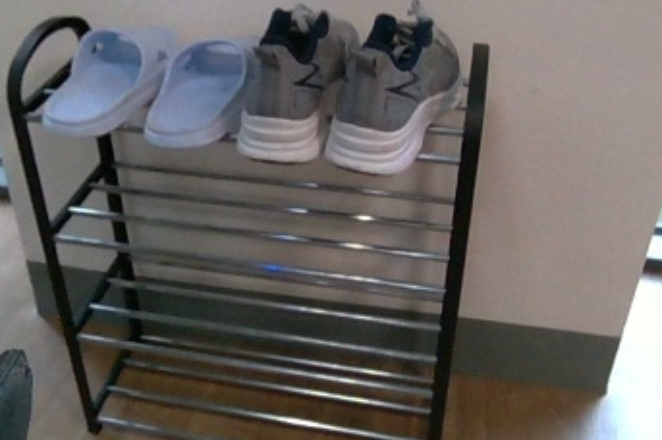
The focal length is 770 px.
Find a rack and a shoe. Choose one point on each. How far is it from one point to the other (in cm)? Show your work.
Rack: pixel (294, 340), depth ≈ 114.6 cm
Shoe: pixel (302, 51), depth ≈ 72.2 cm
Offset across the image ≈ 34.6 cm
Depth offset = 114.6 - 72.2 = 42.4 cm
Straight-line distance = √(offset across the image² + depth offset²) = √(34.6² + 42.4²) = 54.7 cm
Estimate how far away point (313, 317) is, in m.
1.131
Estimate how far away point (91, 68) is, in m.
0.820
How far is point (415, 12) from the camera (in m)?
0.784
